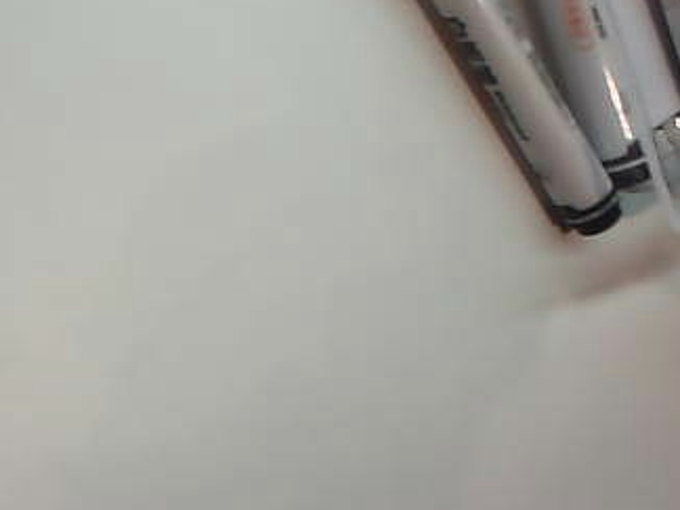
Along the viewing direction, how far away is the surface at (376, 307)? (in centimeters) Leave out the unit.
23.3
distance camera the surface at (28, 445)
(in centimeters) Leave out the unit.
18.6
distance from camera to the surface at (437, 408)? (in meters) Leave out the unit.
0.241
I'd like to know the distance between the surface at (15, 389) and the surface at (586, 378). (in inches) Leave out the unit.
6.1
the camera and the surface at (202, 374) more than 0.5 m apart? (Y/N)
N
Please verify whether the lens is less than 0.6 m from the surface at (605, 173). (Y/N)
Y
